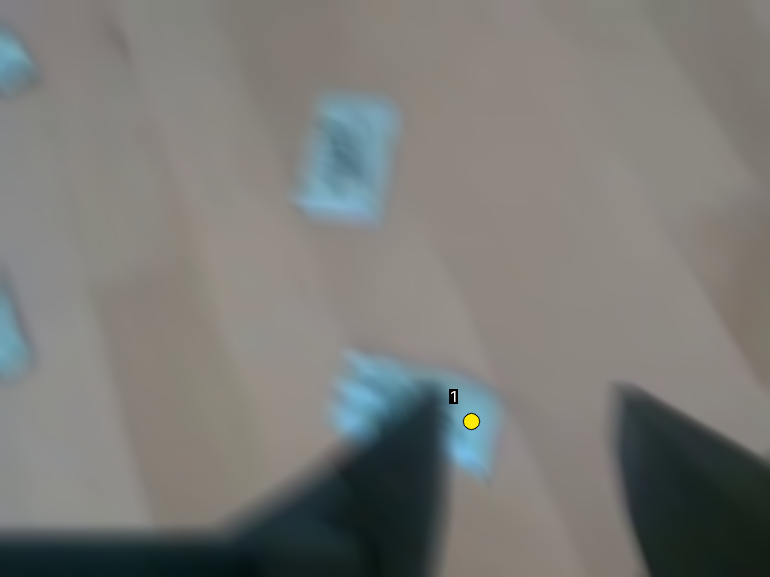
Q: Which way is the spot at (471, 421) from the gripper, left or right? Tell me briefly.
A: Left.
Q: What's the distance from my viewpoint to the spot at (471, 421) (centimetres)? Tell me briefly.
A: Maybe 23.2 cm.
